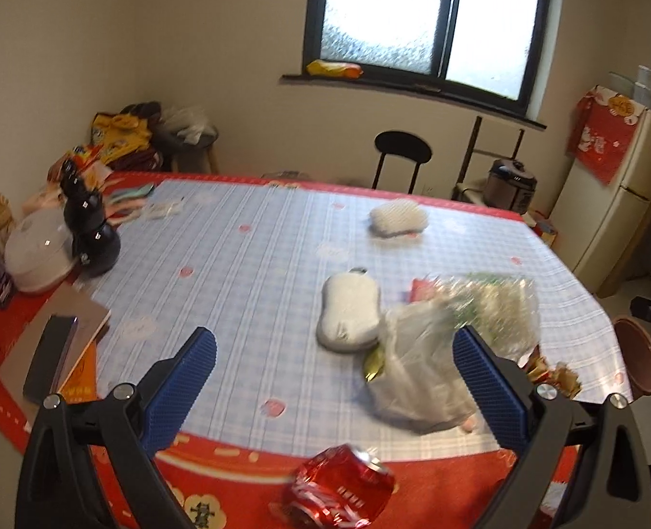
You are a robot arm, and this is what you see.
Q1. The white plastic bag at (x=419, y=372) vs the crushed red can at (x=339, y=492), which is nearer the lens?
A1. the crushed red can

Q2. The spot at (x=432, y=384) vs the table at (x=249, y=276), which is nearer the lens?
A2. the spot at (x=432, y=384)

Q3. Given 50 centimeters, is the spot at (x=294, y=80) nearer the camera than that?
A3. no

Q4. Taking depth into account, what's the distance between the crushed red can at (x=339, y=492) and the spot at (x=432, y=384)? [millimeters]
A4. 157 millimeters

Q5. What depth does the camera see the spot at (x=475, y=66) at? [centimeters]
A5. 124.4 centimeters

